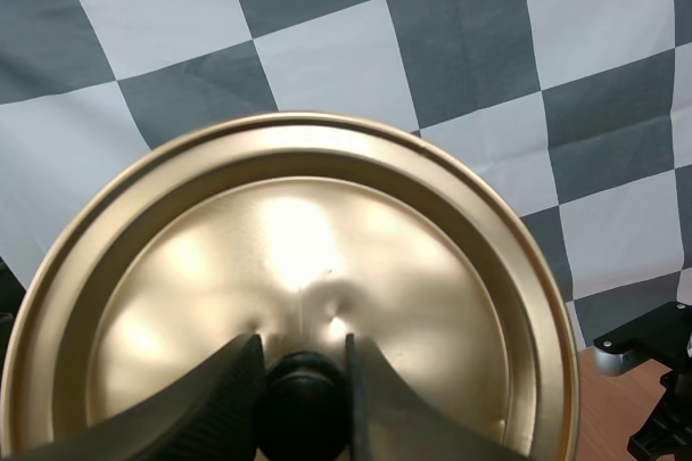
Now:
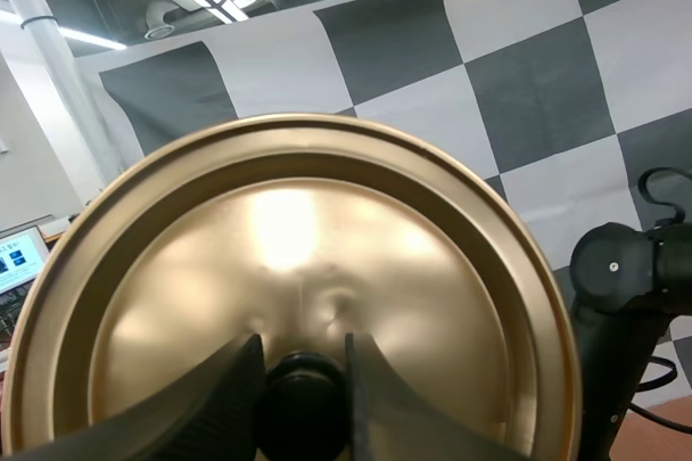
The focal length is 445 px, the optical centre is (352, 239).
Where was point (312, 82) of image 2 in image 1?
[200, 4]
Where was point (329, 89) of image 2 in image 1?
[222, 15]
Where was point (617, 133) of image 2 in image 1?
[542, 90]
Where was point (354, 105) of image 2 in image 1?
[253, 37]
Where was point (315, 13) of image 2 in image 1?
out of view
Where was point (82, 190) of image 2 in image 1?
out of view
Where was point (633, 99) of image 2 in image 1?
[561, 53]
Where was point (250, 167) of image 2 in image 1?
moved
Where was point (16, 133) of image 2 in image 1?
out of view
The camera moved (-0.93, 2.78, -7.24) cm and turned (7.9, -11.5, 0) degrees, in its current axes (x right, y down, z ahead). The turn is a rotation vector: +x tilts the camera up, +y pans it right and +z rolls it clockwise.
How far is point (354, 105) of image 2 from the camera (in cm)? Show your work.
Match in image 1: (253, 37)
Lens distortion: small
Without the rotation = (253, 37) rotated by (-7.9, 11.5, 0) degrees = (347, 111)
Disparity in x = 347 - 354 = -7 px, too small to triangulate
Depth ~ 61.0 cm
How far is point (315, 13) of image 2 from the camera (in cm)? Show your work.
Match in image 1: out of view, so can't triangulate
Depth ~ 59.4 cm
